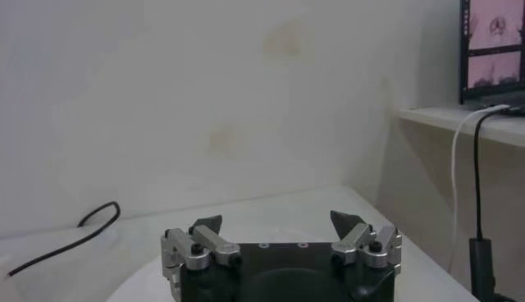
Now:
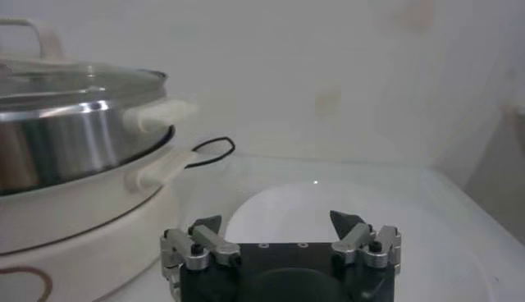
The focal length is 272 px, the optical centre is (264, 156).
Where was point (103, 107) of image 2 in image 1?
out of view
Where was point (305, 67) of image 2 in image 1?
[186, 108]
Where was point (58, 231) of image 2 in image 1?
out of view
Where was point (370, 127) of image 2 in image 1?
[271, 157]
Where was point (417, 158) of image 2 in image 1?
[325, 179]
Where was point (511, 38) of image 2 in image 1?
[373, 52]
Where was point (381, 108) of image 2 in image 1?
[277, 136]
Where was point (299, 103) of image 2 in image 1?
[189, 148]
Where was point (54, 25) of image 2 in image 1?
out of view
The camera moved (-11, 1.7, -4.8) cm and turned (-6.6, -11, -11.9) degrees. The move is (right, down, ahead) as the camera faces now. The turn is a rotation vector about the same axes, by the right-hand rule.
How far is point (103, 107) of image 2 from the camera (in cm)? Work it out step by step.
Same point in image 1: out of view, so can't triangulate
Estimated depth: about 23.7 cm
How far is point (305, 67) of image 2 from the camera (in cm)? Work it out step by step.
Same point in image 1: (186, 108)
Lens distortion: small
Without the rotation = (186, 108) rotated by (6.6, 11, 11.9) degrees = (253, 67)
Shift in x = 253 - 305 = -52 px
Pixels from centre = 253 - 264 = -11 px
Depth = (focal length * move right - pixels from centre * move ahead) / shift = (272 * (-11) - (-11) * (-4.8)) / (-52) = (-2992 - 52.8) / (-52) = -3044.8 / (-52) = 58.6 cm
